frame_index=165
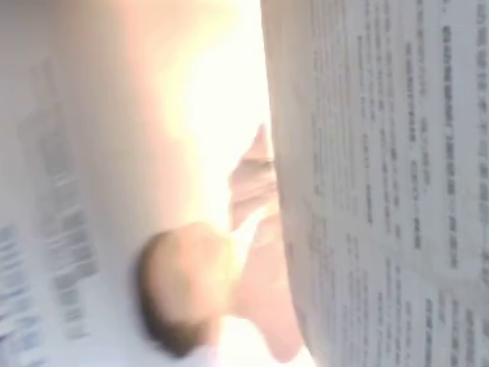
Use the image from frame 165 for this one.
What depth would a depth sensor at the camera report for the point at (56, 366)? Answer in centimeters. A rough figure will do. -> 28
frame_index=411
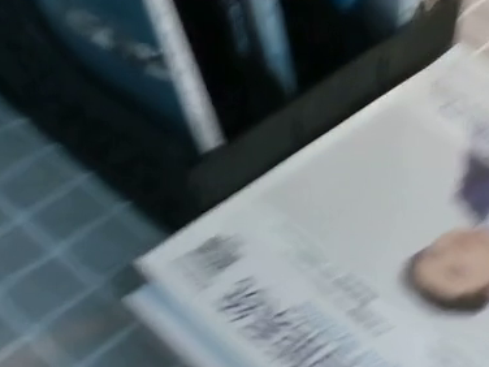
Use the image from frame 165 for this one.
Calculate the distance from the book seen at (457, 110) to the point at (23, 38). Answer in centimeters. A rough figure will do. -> 18
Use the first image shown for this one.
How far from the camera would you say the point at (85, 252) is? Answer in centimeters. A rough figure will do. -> 31
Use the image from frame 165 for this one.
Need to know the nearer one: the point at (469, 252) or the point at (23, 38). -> point at (469, 252)
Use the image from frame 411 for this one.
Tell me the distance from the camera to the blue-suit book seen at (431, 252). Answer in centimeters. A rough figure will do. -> 44
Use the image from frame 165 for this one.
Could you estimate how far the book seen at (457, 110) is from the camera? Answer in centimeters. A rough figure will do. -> 18
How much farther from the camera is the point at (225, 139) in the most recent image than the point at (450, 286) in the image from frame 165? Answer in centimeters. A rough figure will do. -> 31
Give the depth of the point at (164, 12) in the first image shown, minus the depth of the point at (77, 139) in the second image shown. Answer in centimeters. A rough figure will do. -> -19
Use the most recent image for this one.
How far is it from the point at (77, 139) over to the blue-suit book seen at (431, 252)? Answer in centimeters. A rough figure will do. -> 26
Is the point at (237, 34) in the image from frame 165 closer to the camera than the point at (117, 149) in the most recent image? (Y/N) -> Y.
